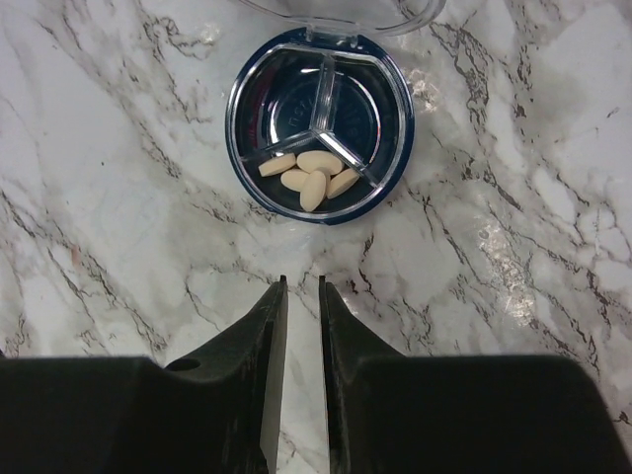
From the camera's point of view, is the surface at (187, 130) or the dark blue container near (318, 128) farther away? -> The surface at (187, 130).
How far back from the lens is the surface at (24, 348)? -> 23.6 centimeters.
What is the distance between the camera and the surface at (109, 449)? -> 3.0 centimeters.
